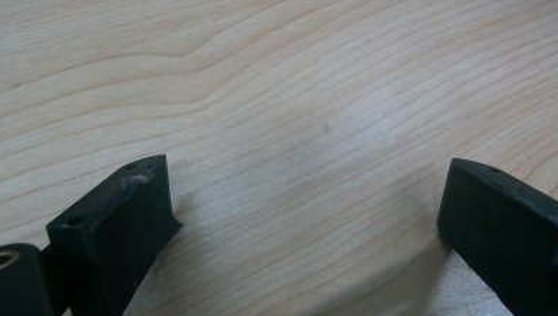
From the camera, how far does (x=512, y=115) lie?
0.391 feet

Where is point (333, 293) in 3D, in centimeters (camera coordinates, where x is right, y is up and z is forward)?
(1.6, -4.0, 9.1)

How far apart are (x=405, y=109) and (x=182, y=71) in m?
0.090

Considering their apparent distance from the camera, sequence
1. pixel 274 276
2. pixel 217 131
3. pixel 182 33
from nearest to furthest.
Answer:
pixel 274 276 < pixel 217 131 < pixel 182 33

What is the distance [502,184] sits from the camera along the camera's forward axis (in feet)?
0.221

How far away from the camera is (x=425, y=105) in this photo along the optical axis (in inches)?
4.77

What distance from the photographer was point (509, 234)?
64 mm

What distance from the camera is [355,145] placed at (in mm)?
113

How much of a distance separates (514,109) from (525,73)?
0.021 metres

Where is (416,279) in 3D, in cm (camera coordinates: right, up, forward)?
(4.1, -3.6, 9.3)

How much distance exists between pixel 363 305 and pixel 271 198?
42 mm

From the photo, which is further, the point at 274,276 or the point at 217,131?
the point at 217,131

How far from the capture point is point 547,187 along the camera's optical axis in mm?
106

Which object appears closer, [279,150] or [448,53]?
[279,150]

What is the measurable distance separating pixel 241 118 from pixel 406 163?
0.062 metres

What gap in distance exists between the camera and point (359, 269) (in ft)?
0.308

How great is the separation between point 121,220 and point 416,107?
10.8 cm

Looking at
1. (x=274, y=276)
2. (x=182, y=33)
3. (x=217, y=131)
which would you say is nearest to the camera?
(x=274, y=276)

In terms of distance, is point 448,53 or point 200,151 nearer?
point 200,151

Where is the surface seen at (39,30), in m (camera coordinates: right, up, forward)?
(-0.106, 0.056, 0.137)

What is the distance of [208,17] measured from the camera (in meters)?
0.142

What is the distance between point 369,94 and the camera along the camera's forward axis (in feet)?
0.405

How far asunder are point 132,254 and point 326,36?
114 mm
